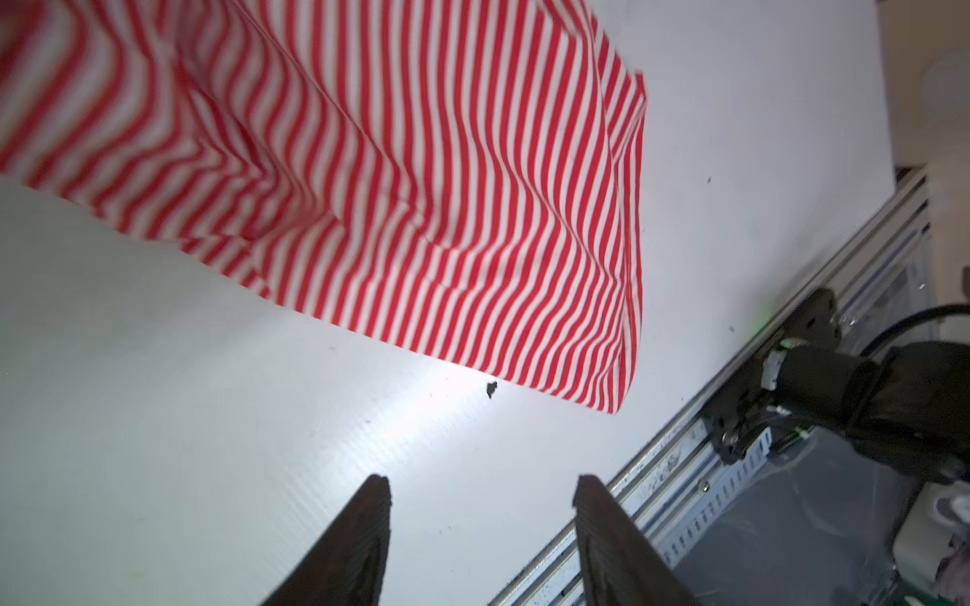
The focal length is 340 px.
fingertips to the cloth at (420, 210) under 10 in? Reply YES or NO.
YES

